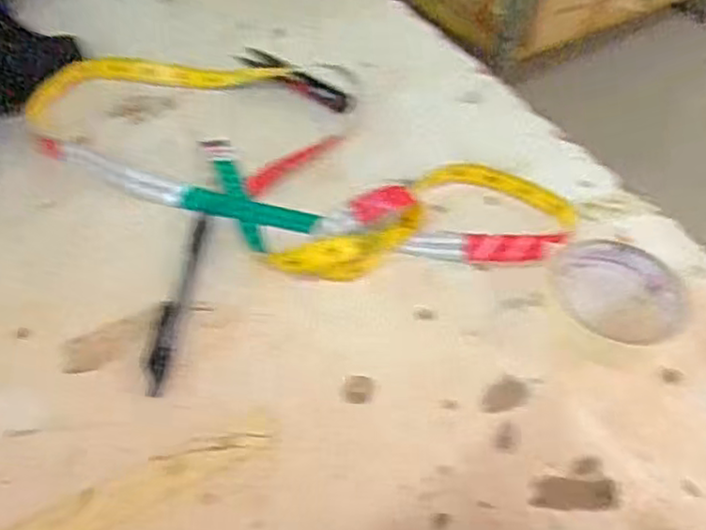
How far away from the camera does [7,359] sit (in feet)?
1.284

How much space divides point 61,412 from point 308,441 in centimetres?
13.4

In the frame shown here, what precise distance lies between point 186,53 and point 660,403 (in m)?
0.455

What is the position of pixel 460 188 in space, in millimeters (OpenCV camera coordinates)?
(77, -55, 497)

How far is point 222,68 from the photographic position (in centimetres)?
58.3

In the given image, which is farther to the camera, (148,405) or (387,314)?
(387,314)

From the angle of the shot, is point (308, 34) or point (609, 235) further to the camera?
point (308, 34)

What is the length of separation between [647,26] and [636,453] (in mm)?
1663

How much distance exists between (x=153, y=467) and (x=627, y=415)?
0.863 ft

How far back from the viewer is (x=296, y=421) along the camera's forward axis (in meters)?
0.382

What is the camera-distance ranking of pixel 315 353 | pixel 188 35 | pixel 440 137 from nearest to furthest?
pixel 315 353 < pixel 440 137 < pixel 188 35

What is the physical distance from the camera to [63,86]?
527 millimetres

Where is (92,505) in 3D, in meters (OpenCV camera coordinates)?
(-0.128, 0.118, 0.343)

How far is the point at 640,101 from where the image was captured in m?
1.721

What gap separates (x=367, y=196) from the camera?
460 millimetres

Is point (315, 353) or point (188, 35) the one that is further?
point (188, 35)

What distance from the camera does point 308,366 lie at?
403 mm

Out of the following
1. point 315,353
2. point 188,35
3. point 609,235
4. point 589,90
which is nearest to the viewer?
point 315,353

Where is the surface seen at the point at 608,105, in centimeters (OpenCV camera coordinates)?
(64.2, -39.9, 174.6)

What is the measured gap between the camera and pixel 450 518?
1.155ft

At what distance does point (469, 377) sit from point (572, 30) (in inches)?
59.98

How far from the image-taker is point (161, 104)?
54.3cm

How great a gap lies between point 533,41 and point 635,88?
282 millimetres
